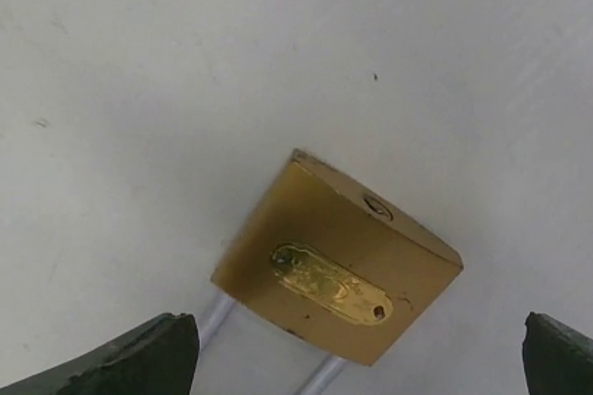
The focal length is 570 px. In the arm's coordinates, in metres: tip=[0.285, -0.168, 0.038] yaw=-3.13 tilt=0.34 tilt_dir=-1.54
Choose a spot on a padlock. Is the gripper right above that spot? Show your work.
Padlock: at (329, 262)
Where the gripper would land: (358, 298)
Offset right in the image ≈ -0.008 m
Offset up in the image ≈ 0.012 m
Image right, in the arm's axes = (cos(yaw), sin(yaw)) = (cos(-3.13), sin(-3.13)) = (-1.000, -0.012)
Image up, in the arm's axes = (-sin(yaw), cos(yaw)) = (0.012, -1.000)
Move = offset right · image right + offset up · image up = -0.008 · (-1.000, -0.012) + 0.012 · (0.012, -1.000) = (0.008, -0.012) m
Goal = tip + move = (0.285, -0.168) + (0.008, -0.012) = (0.293, -0.180) m
Distance to move = √(0.008² + (-0.012)²) = 0.014 m
Lined up (within 0.02 m)? 0.014 < 0.02, so yes
